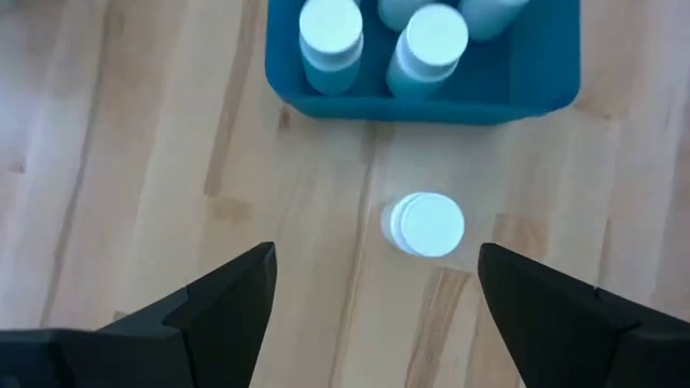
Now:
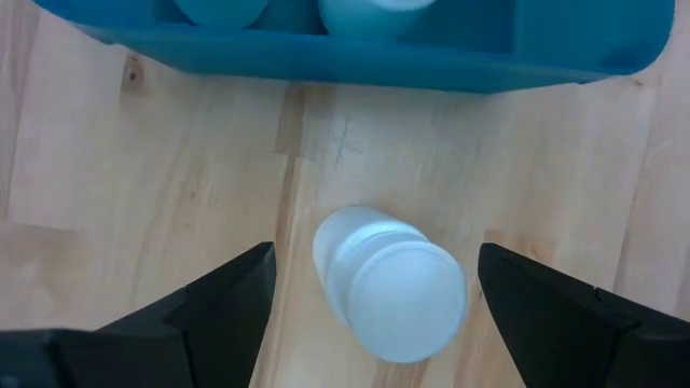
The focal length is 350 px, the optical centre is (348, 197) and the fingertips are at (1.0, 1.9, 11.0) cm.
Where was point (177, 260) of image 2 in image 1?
[302, 223]
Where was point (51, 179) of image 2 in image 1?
[241, 174]
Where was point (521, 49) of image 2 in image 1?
[512, 95]
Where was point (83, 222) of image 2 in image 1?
[254, 199]
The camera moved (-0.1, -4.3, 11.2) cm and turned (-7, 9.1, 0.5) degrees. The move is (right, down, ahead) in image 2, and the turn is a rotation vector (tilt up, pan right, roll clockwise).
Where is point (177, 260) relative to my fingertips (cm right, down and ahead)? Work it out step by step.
Same point in image 1: (302, 223)
Lens distortion: small
Without the rotation = (302, 223) rotated by (7, -9.1, -0.5) degrees = (244, 181)
Parallax in y = 181 - 260 = -79 px
Pixels from centre = 181 - 197 = -16 px
Depth = (focal length * move down - pixels from centre * move ahead) / parallax = (350 * (-4.3) - (-16) * 11.2) / (-79) = (-1505 - (-179.2)) / (-79) = -1325.8 / (-79) = 16.8 cm
Right of the camera = (x - centre x) * depth / focal length = (177 - 348) * 16.8 / 350 = -8.2 cm
Down from the camera = (y - centre y) * depth / focal length = (260 - 197) * 16.8 / 350 = 3.0 cm
From the fingertips = (right, down, depth) - fingertips = (-8.2, 3.0, 16.8) - (1.0, 1.9, 11.0) = (-9.2, 1.1, 5.8) cm
Between the fingers? no
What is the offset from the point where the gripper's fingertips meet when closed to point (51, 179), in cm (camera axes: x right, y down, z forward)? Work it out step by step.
Same point in image 1: (241, 174)
Lens distortion: small
Without the rotation = (241, 174) rotated by (7, -9.1, -0.5) degrees = (174, 129)
Parallax in x = 174 - 51 = 123 px
Pixels from centre = 174 - 348 = -174 px
Depth = (focal length * move right - pixels from centre * move ahead) / parallax = (350 * (-0.1) - (-174) * 11.2) / 123 = (-35 - (-1948.8)) / 123 = 1913.8 / 123 = 15.6 cm
Right of the camera ≈ -13.4 cm
Down from the camera ≈ -0.8 cm
From the fingertips = (right, down, depth) - fingertips = (-13.4, -0.8, 15.6) - (1.0, 1.9, 11.0) = (-14.4, -2.7, 4.6) cm
Between the fingers? no
